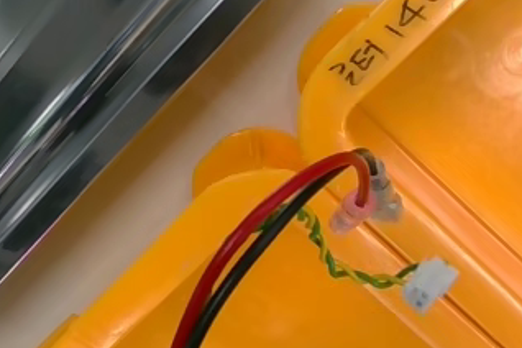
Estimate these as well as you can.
Operator: how wide would u say the white plug at column 430, row 281 is
Use centimeters.
Robot: 1.2 centimeters.
Operator: Please, the length of the white plug at column 430, row 281, in centimeters?
Robot: 1.7 centimeters.
Operator: From where this photo was taken, how far away is the white plug at column 430, row 281, in centimeters?
Robot: 19.5 centimeters.
